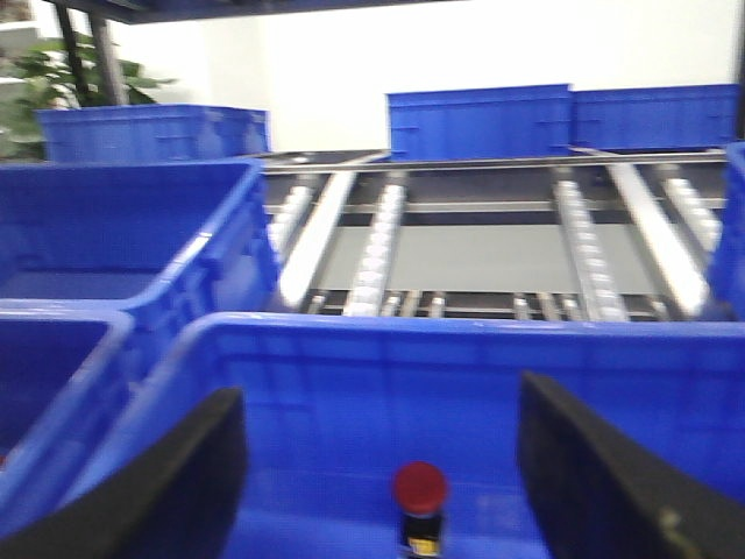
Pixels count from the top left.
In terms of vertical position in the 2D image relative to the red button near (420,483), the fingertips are further up.
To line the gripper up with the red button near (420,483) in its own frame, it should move 1.2 inches to the right and 8.2 inches down.
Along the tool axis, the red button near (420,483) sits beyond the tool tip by 8.6 inches.
